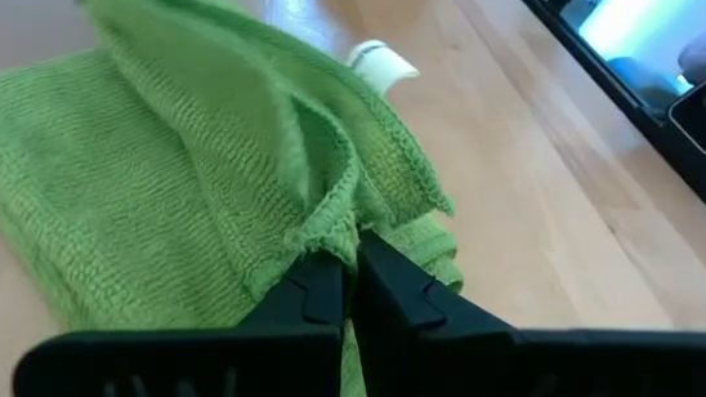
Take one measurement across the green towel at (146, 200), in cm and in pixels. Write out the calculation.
Physical size: about 9.6 cm
Edge pixels: (35, 280), (340, 64)
Apparent size = sqrt((340 - 35)^2 + (280 - 64)^2) = 374 px
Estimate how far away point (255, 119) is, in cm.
12.1
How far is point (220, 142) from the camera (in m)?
0.125
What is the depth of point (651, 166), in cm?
23.6
